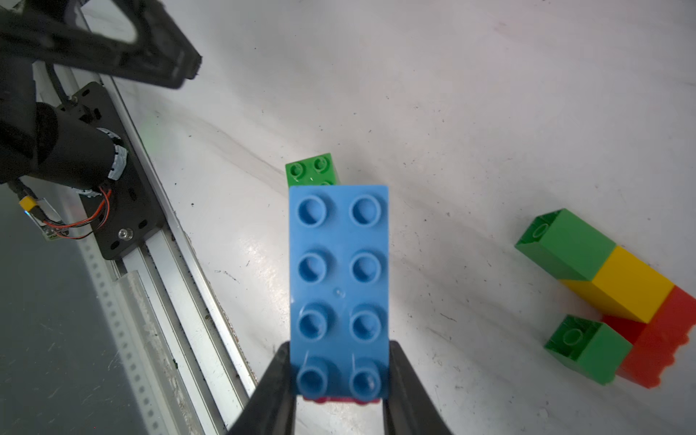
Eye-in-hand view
1. If I crop a thin strip at a time from the right side, which of the blue brick at pixel (x=339, y=216) or the yellow cube at pixel (x=627, y=290) stays in the picture longer?
the blue brick
2. Sliding a ruler held flat across the picture from its top edge downward, which of the green cube at pixel (x=313, y=171) or the green brick at pixel (x=562, y=243) does the ruler reach first?
the green cube
3. Ranking the objects by how close they appear to the image's bottom edge, closest first, does the green cube at pixel (x=313, y=171) rank above the green brick at pixel (x=562, y=243)?
no
4. Would shifting the green cube at pixel (x=313, y=171) a little to the right in the picture bring it closer to the green brick at pixel (x=562, y=243) there?
yes
5. If the arm on the image's left takes whichever of the two is further left, which does it take, the green brick at pixel (x=562, y=243) or the blue brick at pixel (x=339, y=216)?
the blue brick
6. Always grabbing the rightmost remaining item in view, which of the yellow cube at pixel (x=627, y=290) or the green cube at pixel (x=313, y=171) gets picked second?
the green cube
